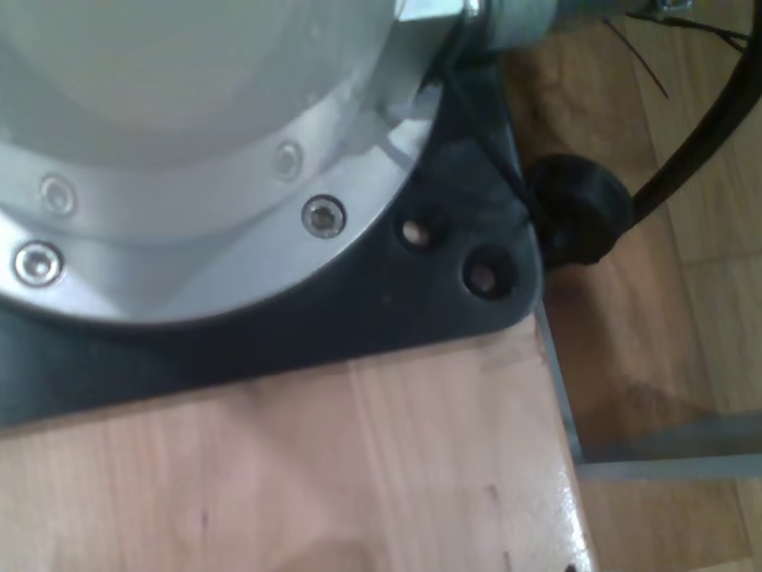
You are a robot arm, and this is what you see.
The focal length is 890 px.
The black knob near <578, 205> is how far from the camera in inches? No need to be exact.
Somewhere near 7 inches.

